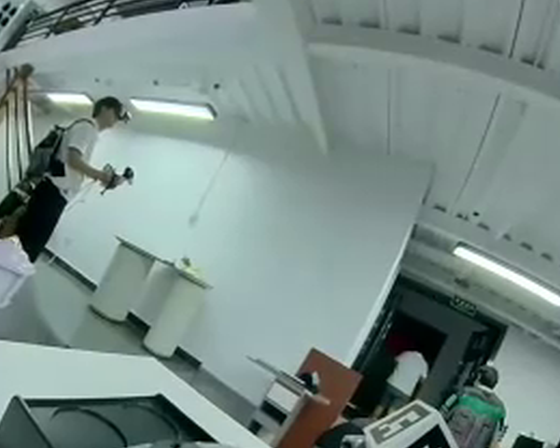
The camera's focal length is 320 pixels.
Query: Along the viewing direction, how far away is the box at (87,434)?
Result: 225 mm
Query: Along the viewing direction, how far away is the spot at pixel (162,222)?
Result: 3381 mm
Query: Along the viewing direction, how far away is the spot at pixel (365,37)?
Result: 2015 mm
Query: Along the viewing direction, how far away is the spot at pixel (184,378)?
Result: 2254 mm
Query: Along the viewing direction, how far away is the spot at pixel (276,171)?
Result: 3351 mm
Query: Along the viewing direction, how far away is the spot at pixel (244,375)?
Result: 2625 mm
